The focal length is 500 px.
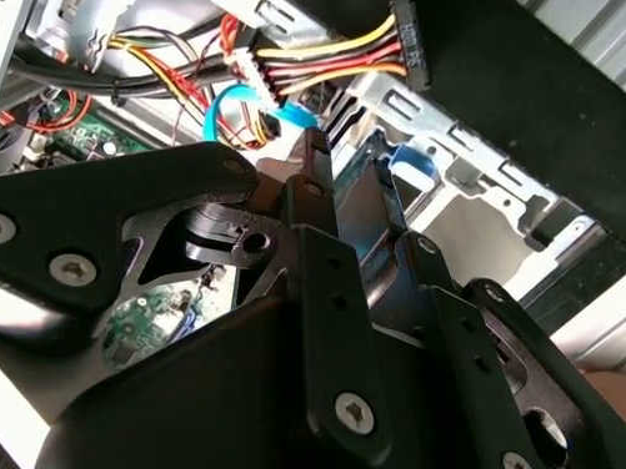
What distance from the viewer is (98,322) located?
0.227ft

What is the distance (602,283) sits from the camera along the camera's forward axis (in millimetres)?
179

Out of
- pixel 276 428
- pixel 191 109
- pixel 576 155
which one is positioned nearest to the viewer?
pixel 276 428

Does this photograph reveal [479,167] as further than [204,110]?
No

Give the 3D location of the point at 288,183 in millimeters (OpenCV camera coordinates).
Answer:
(-6, -12, 118)

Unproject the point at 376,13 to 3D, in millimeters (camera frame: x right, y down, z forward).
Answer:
(18, -62, 135)

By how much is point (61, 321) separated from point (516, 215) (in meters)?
0.163

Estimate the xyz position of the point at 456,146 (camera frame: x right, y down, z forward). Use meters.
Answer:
(0.047, -0.029, 0.161)

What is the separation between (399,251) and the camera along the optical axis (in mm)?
124

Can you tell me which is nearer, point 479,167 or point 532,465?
point 532,465

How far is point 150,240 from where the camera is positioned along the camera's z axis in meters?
0.094

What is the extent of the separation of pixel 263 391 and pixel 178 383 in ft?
0.040

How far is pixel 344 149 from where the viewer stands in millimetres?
187

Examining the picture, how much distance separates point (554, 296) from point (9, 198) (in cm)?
17.6

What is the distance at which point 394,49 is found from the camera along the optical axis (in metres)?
0.132

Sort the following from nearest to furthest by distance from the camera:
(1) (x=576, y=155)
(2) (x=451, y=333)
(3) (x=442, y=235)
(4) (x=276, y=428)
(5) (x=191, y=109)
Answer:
(4) (x=276, y=428) → (2) (x=451, y=333) → (1) (x=576, y=155) → (5) (x=191, y=109) → (3) (x=442, y=235)

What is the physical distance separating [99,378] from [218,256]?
45mm

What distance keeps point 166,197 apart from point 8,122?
253 millimetres

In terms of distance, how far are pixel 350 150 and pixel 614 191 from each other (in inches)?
3.55

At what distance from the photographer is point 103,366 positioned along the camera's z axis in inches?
2.80

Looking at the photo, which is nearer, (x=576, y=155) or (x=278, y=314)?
(x=278, y=314)

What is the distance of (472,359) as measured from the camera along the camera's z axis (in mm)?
86

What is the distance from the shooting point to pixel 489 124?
5.90 inches
